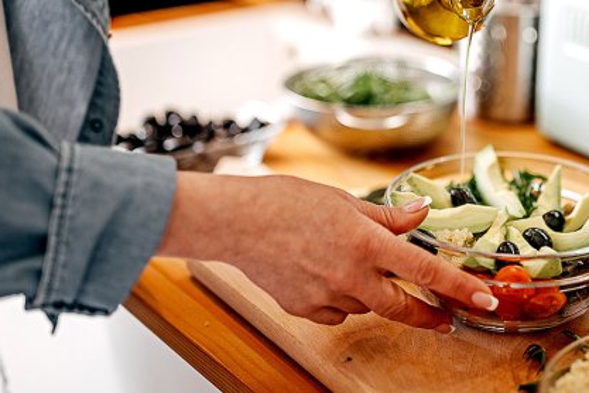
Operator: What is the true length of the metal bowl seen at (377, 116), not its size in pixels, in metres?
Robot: The true length of the metal bowl seen at (377, 116), not its pixel size, is 0.165 m.
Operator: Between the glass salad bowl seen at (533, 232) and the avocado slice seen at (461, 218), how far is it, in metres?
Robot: The straight-line distance between the avocado slice seen at (461, 218) and the glass salad bowl seen at (533, 232) is 0.057 m.
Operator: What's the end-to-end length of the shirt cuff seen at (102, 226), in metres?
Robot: In the real world, the longest dimension of the shirt cuff seen at (102, 226) is about 0.119 m.
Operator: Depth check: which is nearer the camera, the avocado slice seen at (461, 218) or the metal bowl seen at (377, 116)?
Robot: Between the avocado slice seen at (461, 218) and the metal bowl seen at (377, 116), the one closer to the camera is the avocado slice.
